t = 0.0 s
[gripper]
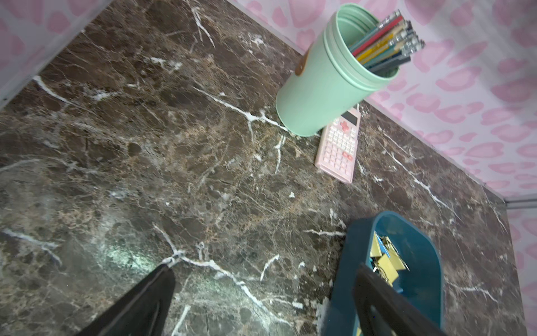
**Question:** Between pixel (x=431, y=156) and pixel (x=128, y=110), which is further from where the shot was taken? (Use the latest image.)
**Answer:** pixel (x=431, y=156)

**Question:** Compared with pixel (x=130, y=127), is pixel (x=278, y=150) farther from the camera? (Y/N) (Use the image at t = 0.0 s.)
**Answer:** Y

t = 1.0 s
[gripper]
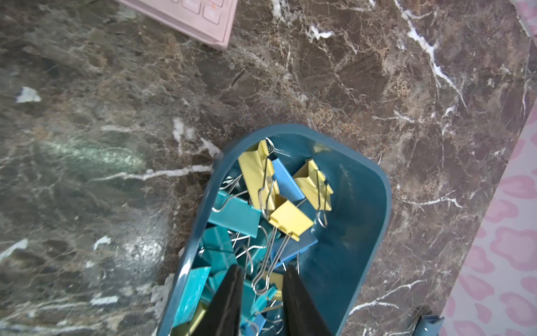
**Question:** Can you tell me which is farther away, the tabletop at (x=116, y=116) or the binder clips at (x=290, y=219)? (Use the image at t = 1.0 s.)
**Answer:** binder clips

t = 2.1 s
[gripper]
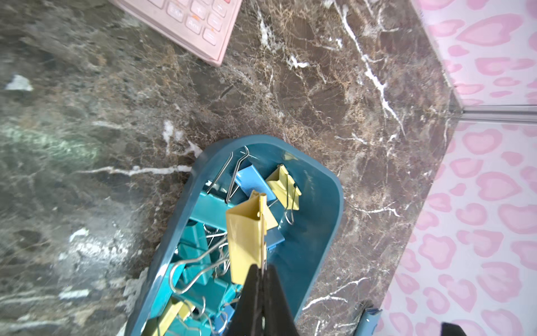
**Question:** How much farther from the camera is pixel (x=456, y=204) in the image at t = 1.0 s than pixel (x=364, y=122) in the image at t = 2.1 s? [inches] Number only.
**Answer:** 2.5

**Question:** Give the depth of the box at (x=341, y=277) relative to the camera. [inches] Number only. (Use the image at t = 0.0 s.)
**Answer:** 11.2

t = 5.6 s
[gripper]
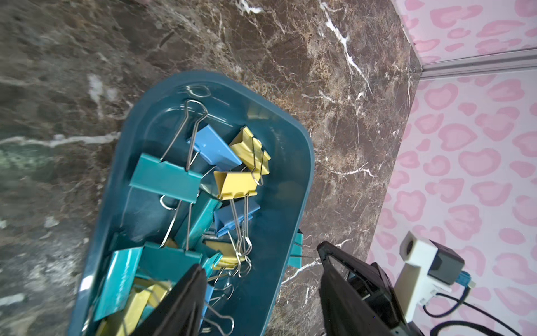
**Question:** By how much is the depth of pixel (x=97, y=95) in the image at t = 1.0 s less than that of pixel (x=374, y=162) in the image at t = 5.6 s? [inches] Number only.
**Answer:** 12.7

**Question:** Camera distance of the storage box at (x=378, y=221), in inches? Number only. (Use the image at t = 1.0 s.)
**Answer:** 6.5

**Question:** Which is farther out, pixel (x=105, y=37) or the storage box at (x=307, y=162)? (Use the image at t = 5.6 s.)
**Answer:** storage box at (x=307, y=162)

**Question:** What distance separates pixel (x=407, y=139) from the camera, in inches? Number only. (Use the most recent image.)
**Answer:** 23.5

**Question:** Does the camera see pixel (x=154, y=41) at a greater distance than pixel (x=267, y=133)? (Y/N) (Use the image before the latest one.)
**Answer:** N

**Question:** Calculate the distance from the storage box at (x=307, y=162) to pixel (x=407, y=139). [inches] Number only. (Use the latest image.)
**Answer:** 23.2

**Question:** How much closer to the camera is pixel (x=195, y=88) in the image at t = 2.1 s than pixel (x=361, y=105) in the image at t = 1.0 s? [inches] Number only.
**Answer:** 1.9

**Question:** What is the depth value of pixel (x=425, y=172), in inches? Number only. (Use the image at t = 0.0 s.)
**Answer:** 18.6

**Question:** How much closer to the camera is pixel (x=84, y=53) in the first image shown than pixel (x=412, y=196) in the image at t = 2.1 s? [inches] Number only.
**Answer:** 8.3

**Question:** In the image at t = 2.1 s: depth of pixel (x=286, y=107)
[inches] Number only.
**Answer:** 8.4

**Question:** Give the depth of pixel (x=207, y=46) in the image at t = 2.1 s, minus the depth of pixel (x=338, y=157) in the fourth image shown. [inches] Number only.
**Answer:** -7.8

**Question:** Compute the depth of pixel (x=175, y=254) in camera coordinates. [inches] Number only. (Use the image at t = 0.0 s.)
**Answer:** 9.2

